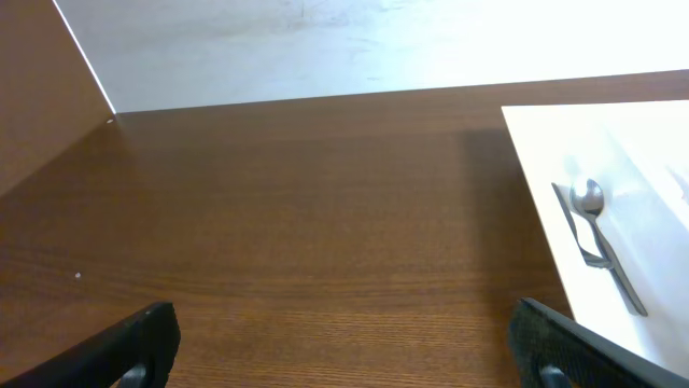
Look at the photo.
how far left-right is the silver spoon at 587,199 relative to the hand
Maybe 225 millimetres to the right.
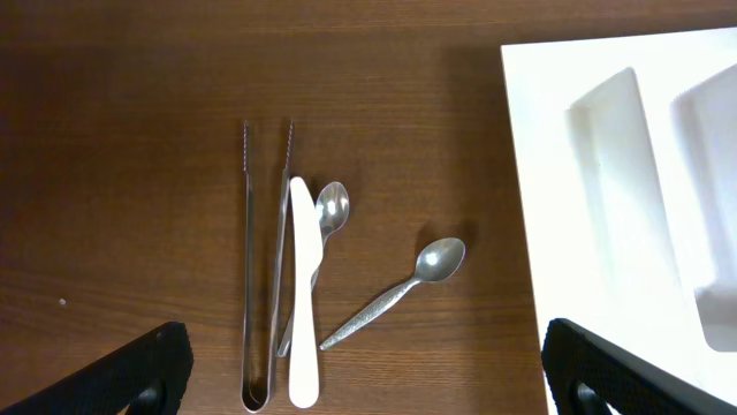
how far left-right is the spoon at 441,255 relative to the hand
Maybe 54 millimetres to the right.
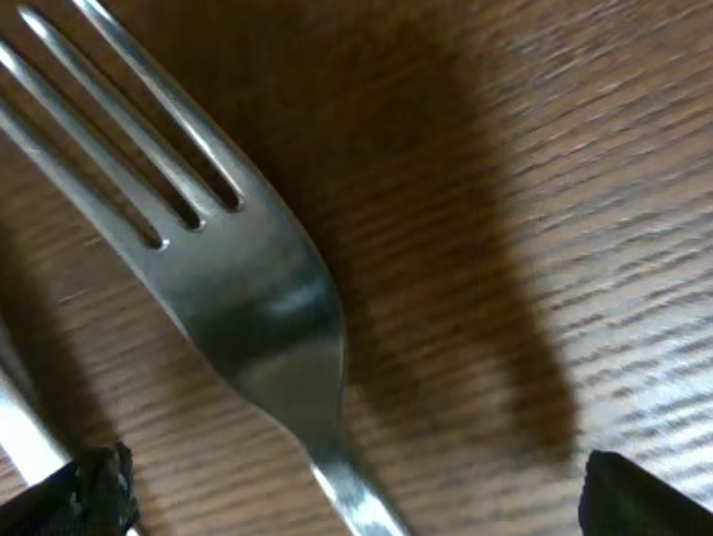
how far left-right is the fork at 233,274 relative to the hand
Maybe 18 millimetres to the left.
